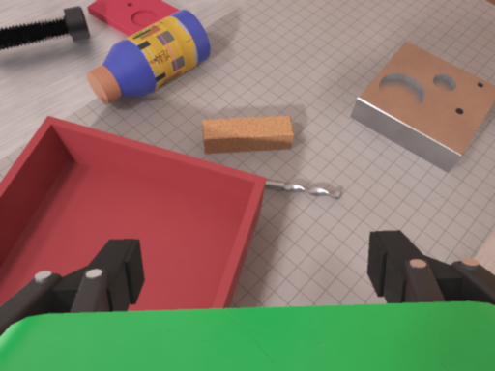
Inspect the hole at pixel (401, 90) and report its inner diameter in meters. 0.041 m
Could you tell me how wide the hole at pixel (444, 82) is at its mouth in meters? 0.021 m
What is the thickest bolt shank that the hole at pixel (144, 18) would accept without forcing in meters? 0.025 m
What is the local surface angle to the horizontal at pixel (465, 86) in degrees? 0°
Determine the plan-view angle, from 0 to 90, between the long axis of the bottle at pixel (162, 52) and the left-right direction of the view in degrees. 43°
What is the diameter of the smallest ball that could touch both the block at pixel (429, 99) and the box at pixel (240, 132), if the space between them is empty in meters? 0.061 m
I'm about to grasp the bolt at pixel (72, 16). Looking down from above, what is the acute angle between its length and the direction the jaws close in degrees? 21°
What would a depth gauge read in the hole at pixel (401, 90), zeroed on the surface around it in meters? 0.007 m
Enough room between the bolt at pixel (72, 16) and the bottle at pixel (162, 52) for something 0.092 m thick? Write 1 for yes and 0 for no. 0
